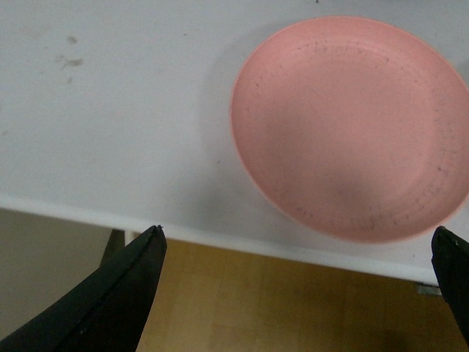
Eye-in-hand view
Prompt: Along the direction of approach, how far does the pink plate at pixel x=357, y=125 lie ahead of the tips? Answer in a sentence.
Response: Looking down the gripper's axis, the fingertips are behind the pink plate at pixel x=357, y=125 by 21 cm.

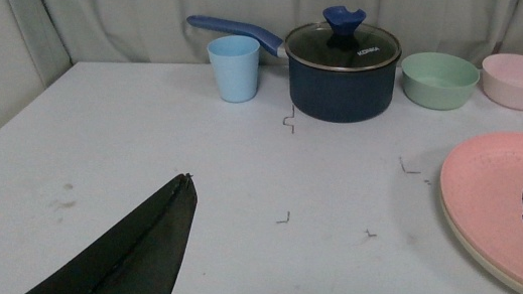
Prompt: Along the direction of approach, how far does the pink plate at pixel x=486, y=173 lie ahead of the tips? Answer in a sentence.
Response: Looking down the gripper's axis, the fingertips are behind the pink plate at pixel x=486, y=173 by 28 cm.

